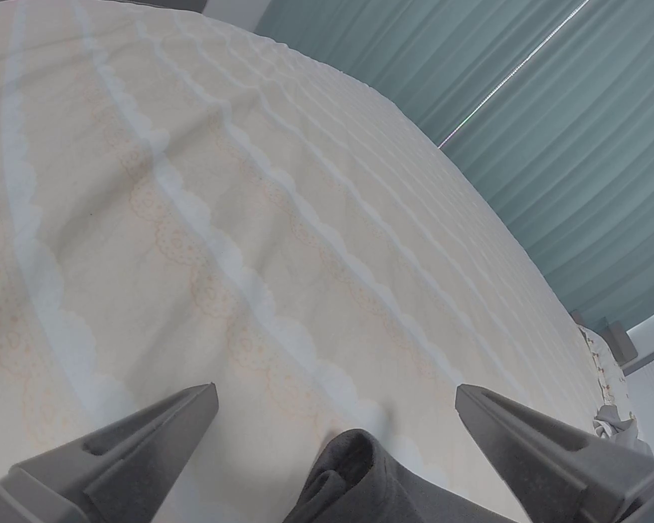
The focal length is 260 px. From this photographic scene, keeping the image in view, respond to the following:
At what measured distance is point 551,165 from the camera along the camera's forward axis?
3.497ft

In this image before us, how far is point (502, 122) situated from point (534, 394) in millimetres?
1440

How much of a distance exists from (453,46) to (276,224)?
65.02 inches

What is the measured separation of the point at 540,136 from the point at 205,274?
1642 mm

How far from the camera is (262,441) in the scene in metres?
0.086

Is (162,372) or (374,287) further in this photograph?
(374,287)

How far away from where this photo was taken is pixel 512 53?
947mm

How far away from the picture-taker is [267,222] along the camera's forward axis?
0.508 feet

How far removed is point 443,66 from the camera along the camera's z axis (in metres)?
1.159

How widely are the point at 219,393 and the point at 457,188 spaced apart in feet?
2.443

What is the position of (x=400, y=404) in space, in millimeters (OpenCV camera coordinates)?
(41, 81, 132)

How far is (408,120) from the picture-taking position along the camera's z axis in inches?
39.38

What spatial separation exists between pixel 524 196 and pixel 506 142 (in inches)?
12.35

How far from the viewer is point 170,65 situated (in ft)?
0.656

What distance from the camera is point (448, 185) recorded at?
1.940 ft

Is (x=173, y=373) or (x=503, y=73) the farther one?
(x=503, y=73)

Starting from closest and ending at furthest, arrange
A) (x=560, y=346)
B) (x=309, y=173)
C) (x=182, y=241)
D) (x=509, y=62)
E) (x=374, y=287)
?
(x=182, y=241)
(x=374, y=287)
(x=309, y=173)
(x=560, y=346)
(x=509, y=62)

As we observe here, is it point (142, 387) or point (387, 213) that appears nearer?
point (142, 387)

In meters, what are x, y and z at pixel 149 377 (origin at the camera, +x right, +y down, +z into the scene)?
(-0.063, 0.041, 0.077)

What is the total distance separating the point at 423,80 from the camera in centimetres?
124.3

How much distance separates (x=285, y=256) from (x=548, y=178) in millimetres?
1610

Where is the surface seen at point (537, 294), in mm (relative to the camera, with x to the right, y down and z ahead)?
(559, 87, 570)

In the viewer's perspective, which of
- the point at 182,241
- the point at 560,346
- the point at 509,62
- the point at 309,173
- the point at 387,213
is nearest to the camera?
the point at 182,241
